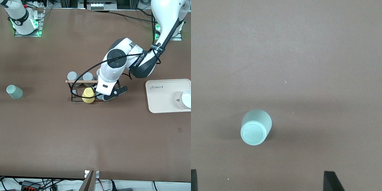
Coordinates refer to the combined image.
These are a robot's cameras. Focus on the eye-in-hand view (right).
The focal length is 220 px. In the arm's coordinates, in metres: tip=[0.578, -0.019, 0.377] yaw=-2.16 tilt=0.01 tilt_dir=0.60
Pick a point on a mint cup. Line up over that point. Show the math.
Mint cup: at (255, 128)
Going straight down, the gripper lands at: (272, 104)
Offset right in the picture ≈ -0.035 m
Offset up in the picture ≈ -0.039 m
Picture right, in the arm's axes = (cos(yaw), sin(yaw)) = (cos(-2.16), sin(-2.16)) = (-0.556, -0.831)
Picture up, in the arm's axes = (-sin(yaw), cos(yaw)) = (0.831, -0.556)
Move = offset right · picture right + offset up · picture up = -0.035 · (-0.556, -0.831) + (-0.039) · (0.831, -0.556) = (-0.013, 0.051) m
New position = tip + move = (0.578, -0.019) + (-0.013, 0.051) = (0.565, 0.032) m
Length of the move = √((-0.013)² + 0.051²) = 0.053 m
Already lined up (within 0.02 m)? 0.053 ≥ 0.02, so no
